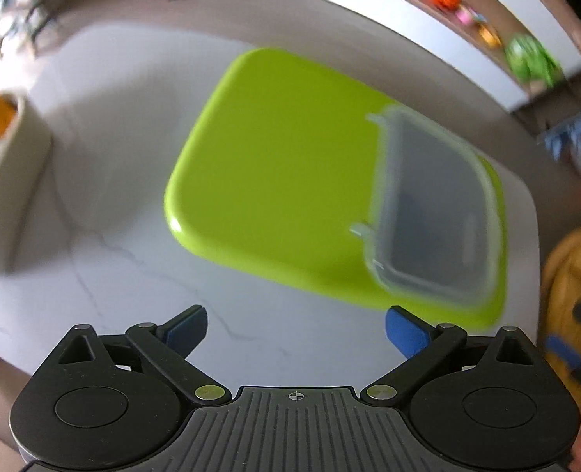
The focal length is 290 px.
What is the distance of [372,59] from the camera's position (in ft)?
3.63

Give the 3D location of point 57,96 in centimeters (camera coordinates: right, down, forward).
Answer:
(-40.1, -24.4, 34.3)

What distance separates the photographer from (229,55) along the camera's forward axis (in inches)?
17.50

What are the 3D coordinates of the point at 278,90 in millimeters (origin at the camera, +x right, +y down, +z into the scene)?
(-12, -144, 265)

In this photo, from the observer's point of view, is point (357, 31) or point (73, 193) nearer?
point (73, 193)

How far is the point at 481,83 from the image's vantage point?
51.70 inches

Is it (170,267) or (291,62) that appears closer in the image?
(291,62)

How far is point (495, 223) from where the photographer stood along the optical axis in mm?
290

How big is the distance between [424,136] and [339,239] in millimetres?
169

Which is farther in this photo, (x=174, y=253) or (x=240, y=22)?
(x=240, y=22)

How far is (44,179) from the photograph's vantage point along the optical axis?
0.32 m

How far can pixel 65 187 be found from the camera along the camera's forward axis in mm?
329

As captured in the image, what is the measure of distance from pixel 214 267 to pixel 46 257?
0.823 ft

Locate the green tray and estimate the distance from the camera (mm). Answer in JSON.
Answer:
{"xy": [279, 167], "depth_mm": 244}

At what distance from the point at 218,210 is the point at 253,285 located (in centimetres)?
17.4

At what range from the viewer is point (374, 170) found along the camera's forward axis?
266mm

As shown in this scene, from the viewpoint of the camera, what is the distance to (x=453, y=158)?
30.0 cm

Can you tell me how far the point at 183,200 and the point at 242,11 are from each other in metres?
1.21

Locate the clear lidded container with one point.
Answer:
(435, 213)
